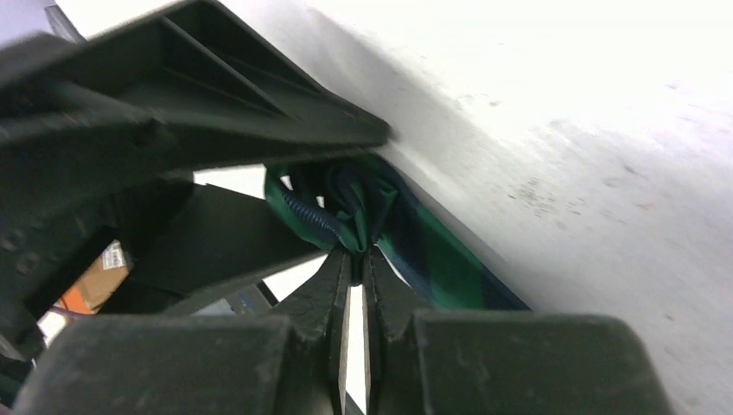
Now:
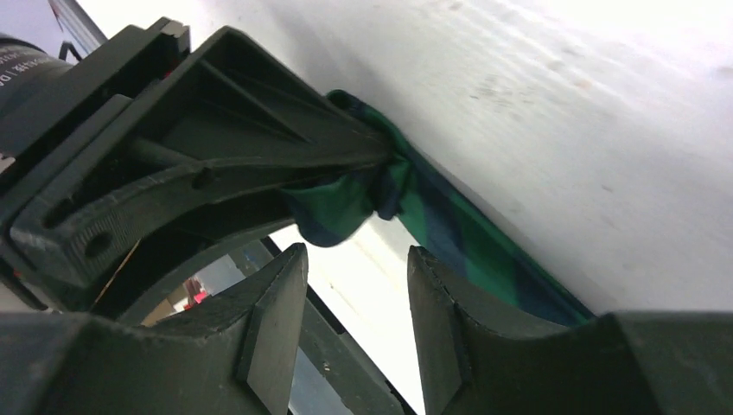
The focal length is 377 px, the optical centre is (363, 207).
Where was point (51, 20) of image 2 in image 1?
hidden
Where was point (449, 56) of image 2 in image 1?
[485, 151]
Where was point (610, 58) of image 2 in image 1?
[682, 185]
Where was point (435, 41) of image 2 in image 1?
[469, 133]
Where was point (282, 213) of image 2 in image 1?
moved
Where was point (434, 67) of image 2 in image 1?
[466, 160]
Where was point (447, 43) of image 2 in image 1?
[483, 138]
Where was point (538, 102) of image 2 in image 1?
[588, 215]
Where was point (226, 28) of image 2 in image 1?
moved
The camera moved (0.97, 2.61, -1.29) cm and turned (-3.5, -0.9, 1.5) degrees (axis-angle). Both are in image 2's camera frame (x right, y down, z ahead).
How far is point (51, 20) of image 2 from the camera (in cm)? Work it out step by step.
Match in image 1: hidden, so can't triangulate
Estimated depth ≈ 62.6 cm
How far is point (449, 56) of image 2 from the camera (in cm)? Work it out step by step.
Match in image 1: (485, 151)
Lens distortion: small
Without the rotation = (485, 151) rotated by (3.5, 0.9, -1.5) degrees = (491, 124)
Disparity in y = 124 − 56 = 68 px
Pixels from centre = 124 − 207 = -83 px
Depth = (focal length × move down − pixels from centre × move ahead) ÷ disparity = (377 × 2.61 − (-83) × (-1.29)) ÷ 68 = (983.97 − 107.07) ÷ 68 = 876.9 ÷ 68 = 12.9 cm
